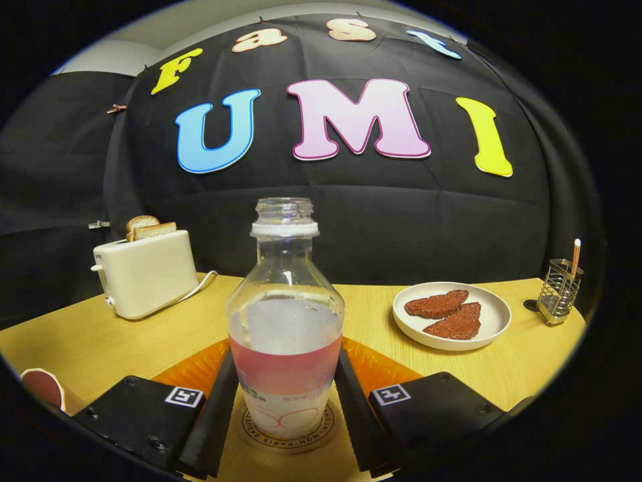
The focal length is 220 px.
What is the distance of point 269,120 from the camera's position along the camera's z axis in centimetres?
48.3

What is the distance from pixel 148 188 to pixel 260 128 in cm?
49.7

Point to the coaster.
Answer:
(283, 443)

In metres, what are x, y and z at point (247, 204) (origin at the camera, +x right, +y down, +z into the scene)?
(-0.185, -0.109, 0.532)

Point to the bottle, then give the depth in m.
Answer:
[286, 314], 0.085 m

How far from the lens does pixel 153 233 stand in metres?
0.34

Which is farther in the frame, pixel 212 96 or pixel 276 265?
pixel 212 96

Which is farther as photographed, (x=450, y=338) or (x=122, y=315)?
(x=122, y=315)

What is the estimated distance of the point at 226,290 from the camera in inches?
17.25

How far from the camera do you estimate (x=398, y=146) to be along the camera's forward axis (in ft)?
1.45

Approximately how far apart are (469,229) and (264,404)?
545 mm

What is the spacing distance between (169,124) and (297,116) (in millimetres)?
498

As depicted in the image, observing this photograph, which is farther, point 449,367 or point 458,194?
point 458,194

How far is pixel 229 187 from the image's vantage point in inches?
21.01

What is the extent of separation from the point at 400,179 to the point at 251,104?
463mm

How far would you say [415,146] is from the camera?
43.4 centimetres

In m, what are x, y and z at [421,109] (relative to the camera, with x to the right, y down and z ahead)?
(0.270, -0.378, 0.412)

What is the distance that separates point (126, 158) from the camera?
60.9 cm

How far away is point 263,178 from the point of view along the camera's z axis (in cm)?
51.2
